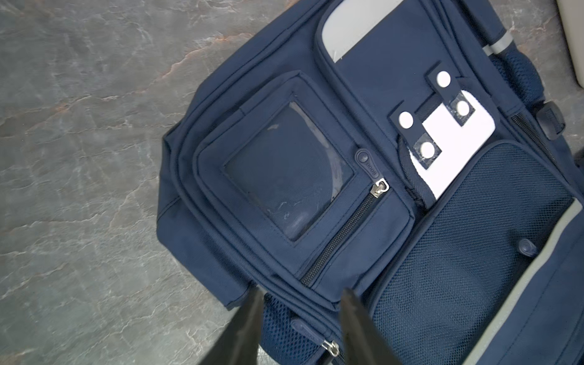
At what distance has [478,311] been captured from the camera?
0.178 m

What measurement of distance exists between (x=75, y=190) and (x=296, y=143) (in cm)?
20.7

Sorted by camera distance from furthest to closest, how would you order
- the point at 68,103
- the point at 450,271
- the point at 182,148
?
the point at 68,103 > the point at 450,271 > the point at 182,148

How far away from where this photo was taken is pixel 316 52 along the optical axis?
0.173 meters

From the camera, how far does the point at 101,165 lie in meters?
0.198

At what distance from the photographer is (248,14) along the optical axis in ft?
0.731

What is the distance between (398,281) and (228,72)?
0.210 m

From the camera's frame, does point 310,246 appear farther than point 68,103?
No

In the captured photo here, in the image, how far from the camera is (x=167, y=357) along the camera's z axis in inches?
7.61

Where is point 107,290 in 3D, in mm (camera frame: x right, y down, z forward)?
(-167, 92, 192)

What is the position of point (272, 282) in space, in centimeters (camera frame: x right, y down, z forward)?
(-1.5, 7.3, 16.3)

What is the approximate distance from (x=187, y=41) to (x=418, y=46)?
0.227 metres

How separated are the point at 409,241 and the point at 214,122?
0.608 ft

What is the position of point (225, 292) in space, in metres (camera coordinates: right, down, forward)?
(-0.053, 0.082, 0.166)

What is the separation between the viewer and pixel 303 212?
0.167 m

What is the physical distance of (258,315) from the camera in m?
0.087

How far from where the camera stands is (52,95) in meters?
0.198

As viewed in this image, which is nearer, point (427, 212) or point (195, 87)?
point (427, 212)

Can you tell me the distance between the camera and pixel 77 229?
0.631 ft

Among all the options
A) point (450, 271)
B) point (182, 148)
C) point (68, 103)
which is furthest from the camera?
point (68, 103)

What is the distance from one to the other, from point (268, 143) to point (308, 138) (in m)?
0.033

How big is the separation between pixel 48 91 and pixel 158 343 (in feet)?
0.789

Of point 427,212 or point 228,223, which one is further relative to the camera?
point 427,212
